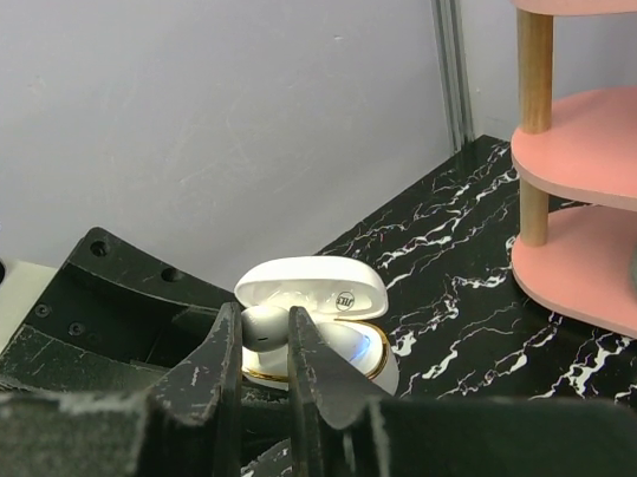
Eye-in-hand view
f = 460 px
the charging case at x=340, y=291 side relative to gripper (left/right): right
